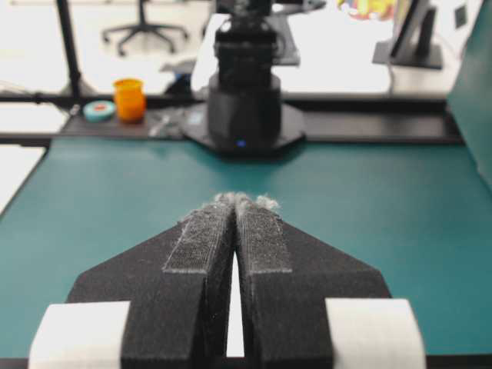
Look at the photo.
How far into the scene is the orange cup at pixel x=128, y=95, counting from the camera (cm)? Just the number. 92.4
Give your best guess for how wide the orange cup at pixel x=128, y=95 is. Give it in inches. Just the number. 2.2
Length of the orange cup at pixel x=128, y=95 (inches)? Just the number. 3.3
